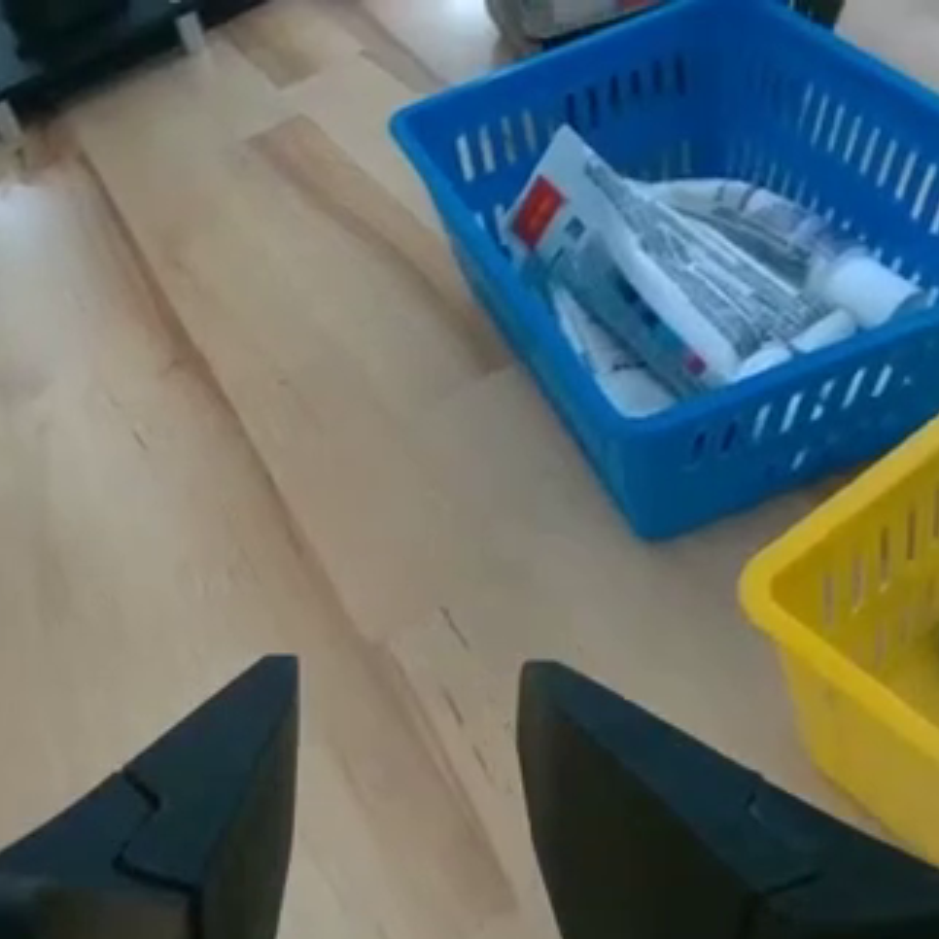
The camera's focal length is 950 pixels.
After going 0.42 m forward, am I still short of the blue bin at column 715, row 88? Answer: no
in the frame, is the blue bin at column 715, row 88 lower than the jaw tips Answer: No.
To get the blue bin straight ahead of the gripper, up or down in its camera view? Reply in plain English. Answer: Needs to go up.
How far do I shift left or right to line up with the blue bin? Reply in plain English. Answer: My estimate is 0.101 m to the right.
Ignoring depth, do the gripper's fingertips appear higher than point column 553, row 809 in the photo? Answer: Yes.
